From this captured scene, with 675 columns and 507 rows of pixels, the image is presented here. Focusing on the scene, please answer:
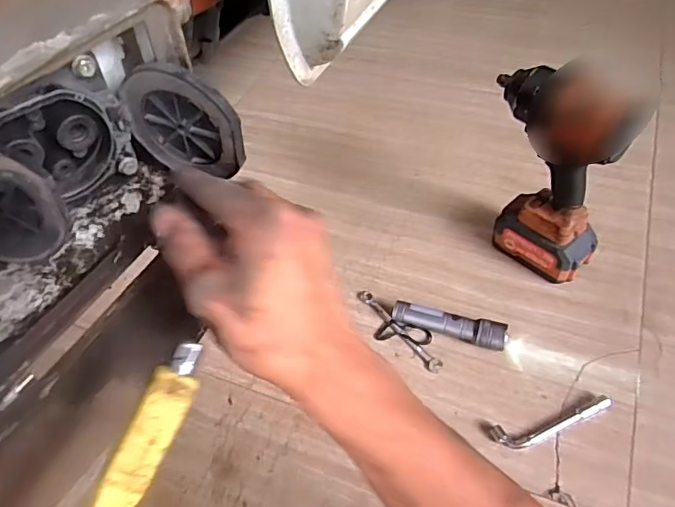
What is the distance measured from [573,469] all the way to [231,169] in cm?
50.6

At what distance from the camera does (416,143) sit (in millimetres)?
954

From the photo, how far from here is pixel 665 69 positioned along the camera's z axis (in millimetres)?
980

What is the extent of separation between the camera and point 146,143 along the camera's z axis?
1.132 feet

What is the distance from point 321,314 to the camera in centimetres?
26.6

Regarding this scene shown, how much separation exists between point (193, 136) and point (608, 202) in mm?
717

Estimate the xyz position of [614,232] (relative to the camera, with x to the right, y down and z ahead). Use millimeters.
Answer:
(416, -32, 808)

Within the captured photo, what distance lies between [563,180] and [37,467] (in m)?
0.601

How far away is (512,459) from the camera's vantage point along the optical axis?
607 mm

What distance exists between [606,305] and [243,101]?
72.4 centimetres

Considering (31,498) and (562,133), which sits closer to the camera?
(31,498)

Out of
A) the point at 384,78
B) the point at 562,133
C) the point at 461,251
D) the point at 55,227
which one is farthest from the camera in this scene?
the point at 384,78

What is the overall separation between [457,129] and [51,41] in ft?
2.674

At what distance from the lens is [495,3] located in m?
1.322

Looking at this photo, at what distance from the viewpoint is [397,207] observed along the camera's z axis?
0.863m

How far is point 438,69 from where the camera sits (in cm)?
111.9

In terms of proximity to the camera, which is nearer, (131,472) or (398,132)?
(131,472)

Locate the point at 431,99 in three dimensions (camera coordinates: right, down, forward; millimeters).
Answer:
(179, -295, 1035)

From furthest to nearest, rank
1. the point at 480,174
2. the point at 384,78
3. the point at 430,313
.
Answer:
the point at 384,78, the point at 480,174, the point at 430,313

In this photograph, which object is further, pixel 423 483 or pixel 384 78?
pixel 384 78

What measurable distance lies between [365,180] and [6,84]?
0.696 m

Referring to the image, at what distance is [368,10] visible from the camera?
1.854 feet

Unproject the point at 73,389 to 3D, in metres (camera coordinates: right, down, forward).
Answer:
(-0.149, 0.077, 0.305)
